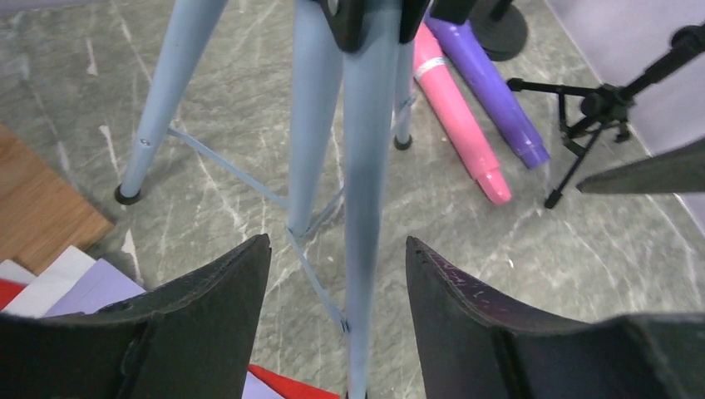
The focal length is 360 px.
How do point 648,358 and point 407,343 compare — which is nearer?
point 648,358

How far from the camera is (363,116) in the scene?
95 millimetres

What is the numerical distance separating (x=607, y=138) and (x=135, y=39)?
579mm

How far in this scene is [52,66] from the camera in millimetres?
360

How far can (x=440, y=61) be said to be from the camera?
1.320ft

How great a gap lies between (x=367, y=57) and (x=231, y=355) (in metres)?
0.09

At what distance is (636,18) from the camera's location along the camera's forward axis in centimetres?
47.9

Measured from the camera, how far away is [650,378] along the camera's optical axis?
0.03 meters

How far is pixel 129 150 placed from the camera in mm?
344

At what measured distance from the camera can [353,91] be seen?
9.2 cm

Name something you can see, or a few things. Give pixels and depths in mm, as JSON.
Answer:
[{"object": "small black mic tripod", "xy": [599, 107], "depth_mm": 357}, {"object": "microphones", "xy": [461, 124], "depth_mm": 389}]

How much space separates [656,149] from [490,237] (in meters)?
0.33

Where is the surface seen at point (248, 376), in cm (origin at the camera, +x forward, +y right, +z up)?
(29.1, -8.4, -14.2)

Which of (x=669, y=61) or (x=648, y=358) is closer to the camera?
(x=648, y=358)

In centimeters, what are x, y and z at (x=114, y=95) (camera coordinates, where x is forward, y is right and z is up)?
(36.1, -24.1, 10.8)

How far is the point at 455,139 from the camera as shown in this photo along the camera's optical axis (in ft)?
1.30

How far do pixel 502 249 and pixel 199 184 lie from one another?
314 millimetres
